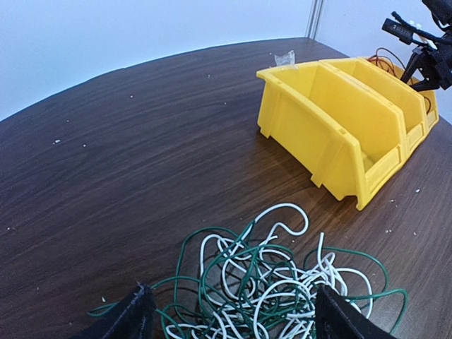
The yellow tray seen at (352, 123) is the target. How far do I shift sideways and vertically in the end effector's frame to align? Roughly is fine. right: 16 centimeters, up: 3 centimeters
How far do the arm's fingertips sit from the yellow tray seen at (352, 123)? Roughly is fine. 28 centimeters
